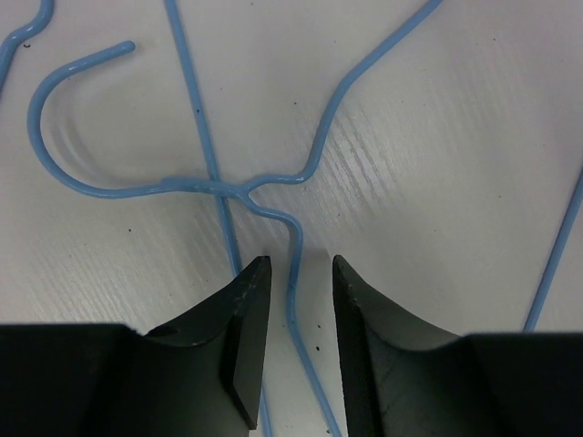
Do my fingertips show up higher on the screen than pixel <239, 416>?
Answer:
yep
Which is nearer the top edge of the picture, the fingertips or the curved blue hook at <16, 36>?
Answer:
the curved blue hook at <16, 36>
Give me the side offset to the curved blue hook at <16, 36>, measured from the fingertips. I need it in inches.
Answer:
left by 4.1 in
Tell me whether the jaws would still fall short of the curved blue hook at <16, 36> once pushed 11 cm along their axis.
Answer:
nope
